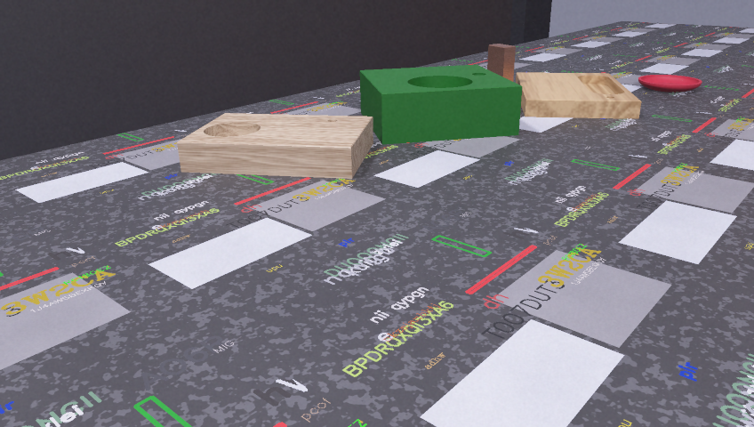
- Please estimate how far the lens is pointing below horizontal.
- 23°
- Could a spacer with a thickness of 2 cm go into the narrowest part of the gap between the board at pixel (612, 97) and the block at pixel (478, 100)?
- yes
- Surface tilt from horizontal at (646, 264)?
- 0°
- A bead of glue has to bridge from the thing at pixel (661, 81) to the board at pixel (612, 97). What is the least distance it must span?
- 3 cm
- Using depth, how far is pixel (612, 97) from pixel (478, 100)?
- 15 cm
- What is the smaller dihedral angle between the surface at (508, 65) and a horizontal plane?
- 90°
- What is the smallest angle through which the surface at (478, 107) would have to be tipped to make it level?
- 90°
